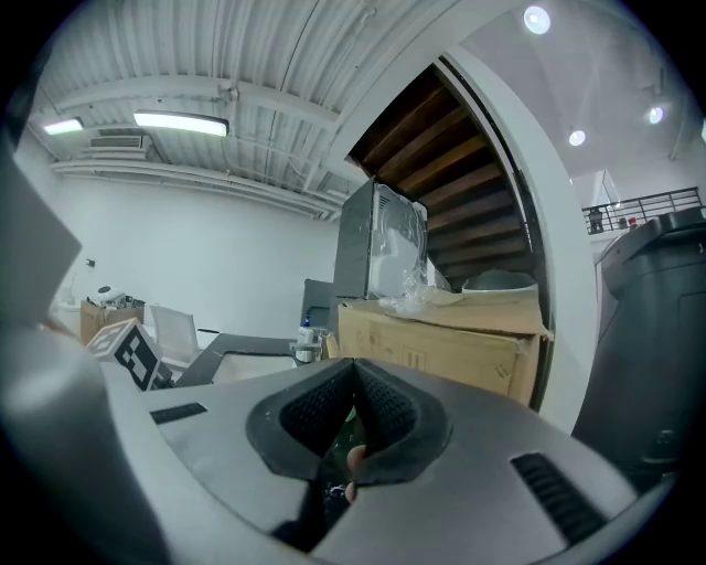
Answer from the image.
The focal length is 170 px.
Pixel (310, 349) has a depth from the camera of 0.57 metres.
Pixel (320, 280) has a depth from the camera of 2.76 metres.
Pixel (337, 204) has a depth from the camera of 2.54 metres.
Pixel (362, 226) has a depth from the camera of 1.07 metres.
Pixel (475, 337) has a depth from the camera of 0.18 metres.
Pixel (271, 169) has a depth from the camera of 2.05 metres.
Measured point to point, pixel (302, 216) and pixel (320, 280) are 1.14 metres apart.
